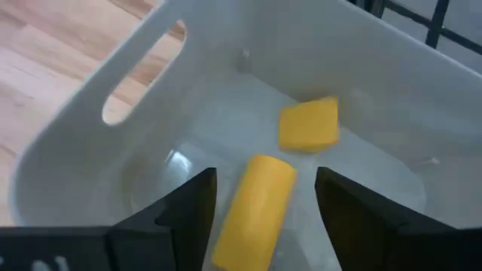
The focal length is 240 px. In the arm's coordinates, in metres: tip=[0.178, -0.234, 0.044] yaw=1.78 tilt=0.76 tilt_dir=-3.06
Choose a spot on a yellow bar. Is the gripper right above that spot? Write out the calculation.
Yellow bar: at (255, 199)
Going straight down, the gripper lands at: (261, 185)
Error right in the picture ~ -0.003 m
Error up in the picture ~ -0.006 m
Picture right, in the arm's axes = (cos(yaw), sin(yaw)) = (cos(1.78), sin(1.78)) = (-0.208, 0.978)
Picture up, in the arm's axes = (-sin(yaw), cos(yaw)) = (-0.978, -0.208)
Move = error right * picture right + error up * picture up = -0.003 * (-0.208, 0.978) + (-0.006) * (-0.978, -0.208) = (0.006, -0.002) m
New position = tip + move = (0.178, -0.234) + (0.006, -0.002) = (0.184, -0.236) m
Distance to move = sqrt(0.006**2 + (-0.002)**2) = 0.006 m
Lined up (within 0.02 m)? 0.006 < 0.02, so yes
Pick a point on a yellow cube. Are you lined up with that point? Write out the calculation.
Yellow cube: at (308, 124)
Going straight down, the gripper lands at: (261, 185)
Error right in the picture ~ 0.034 m
Error up in the picture ~ 0.043 m
Picture right, in the arm's axes = (cos(yaw), sin(yaw)) = (cos(1.78), sin(1.78)) = (-0.208, 0.978)
Picture up, in the arm's axes = (-sin(yaw), cos(yaw)) = (-0.978, -0.208)
Move = error right * picture right + error up * picture up = 0.034 * (-0.208, 0.978) + 0.043 * (-0.978, -0.208) = (-0.049, 0.024) m
New position = tip + move = (0.178, -0.234) + (-0.049, 0.024) = (0.129, -0.210) m
Distance to move = sqrt((-0.049)**2 + 0.024**2) = 0.055 m
Lined up (within 0.02 m)? 0.055 >= 0.02, so no
